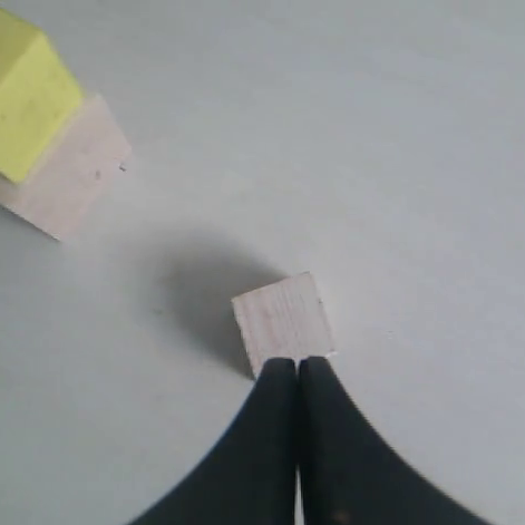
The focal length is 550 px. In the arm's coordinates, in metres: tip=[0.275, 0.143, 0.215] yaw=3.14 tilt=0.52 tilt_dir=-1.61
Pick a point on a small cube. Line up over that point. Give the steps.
Small cube: pixel (281, 317)
Spot straight below the gripper: (277, 358)
Gap right in the picture ≈ 0.001 m
Gap up in the picture ≈ 0.025 m
Picture right, in the arm's axes = (cos(yaw), sin(yaw)) = (cos(3.14), sin(3.14)) = (-1.000, 0.002)
Picture up, in the arm's axes = (-sin(yaw), cos(yaw)) = (-0.002, -1.000)
Move = gap right · picture right + gap up · picture up = 0.001 · (-1.000, 0.002) + 0.025 · (-0.002, -1.000) = (-0.001, -0.025) m
New position = tip + move = (0.275, 0.143) + (-0.001, -0.025) = (0.274, 0.118) m
Distance to move = √((-0.001)² + (-0.025)²) = 0.025 m
Already lined up (within 0.02 m)? 0.025 ≥ 0.02, so no
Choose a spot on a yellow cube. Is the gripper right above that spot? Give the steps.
Yellow cube: pixel (8, 94)
Spot straight below the gripper: (277, 358)
Gap right in the picture ≈ -0.125 m
Gap up in the picture ≈ 0.120 m
Picture right, in the arm's axes = (cos(yaw), sin(yaw)) = (cos(3.14), sin(3.14)) = (-1.000, 0.002)
Picture up, in the arm's axes = (-sin(yaw), cos(yaw)) = (-0.002, -1.000)
Move = gap right · picture right + gap up · picture up = -0.125 · (-1.000, 0.002) + 0.120 · (-0.002, -1.000) = (0.125, -0.120) m
New position = tip + move = (0.275, 0.143) + (0.125, -0.120) = (0.400, 0.023) m
Distance to move = √(0.125² + (-0.120)²) = 0.173 m
Lined up (within 0.02 m)? 0.173 ≥ 0.02, so no
